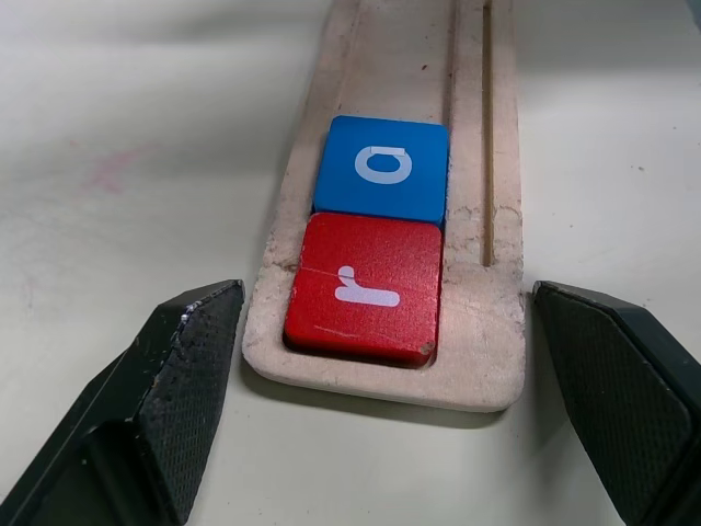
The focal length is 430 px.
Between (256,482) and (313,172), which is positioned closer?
(256,482)

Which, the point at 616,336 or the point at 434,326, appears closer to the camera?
the point at 616,336

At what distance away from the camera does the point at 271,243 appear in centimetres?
11.2

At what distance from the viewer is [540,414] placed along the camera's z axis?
100mm

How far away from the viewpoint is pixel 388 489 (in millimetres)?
96

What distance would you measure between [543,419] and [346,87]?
0.119 metres

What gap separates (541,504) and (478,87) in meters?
0.122

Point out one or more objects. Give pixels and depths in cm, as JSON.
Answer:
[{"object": "long pale wooden tray", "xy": [498, 219], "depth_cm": 11.3}]

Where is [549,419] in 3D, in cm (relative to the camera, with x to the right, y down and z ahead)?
(4.5, 3.7, 9.9)

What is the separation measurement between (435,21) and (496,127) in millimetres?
64

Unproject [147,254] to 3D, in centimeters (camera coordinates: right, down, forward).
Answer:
(-6.2, -0.2, 12.7)

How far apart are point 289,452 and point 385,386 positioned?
0.092 feet

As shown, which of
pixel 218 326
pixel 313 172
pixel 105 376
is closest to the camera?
pixel 105 376

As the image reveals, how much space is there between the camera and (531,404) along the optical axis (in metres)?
0.101

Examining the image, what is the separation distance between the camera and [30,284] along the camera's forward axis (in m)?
0.123

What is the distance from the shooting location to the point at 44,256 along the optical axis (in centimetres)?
12.7

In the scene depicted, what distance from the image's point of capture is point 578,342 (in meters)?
0.084

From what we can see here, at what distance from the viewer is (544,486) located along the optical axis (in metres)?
0.094
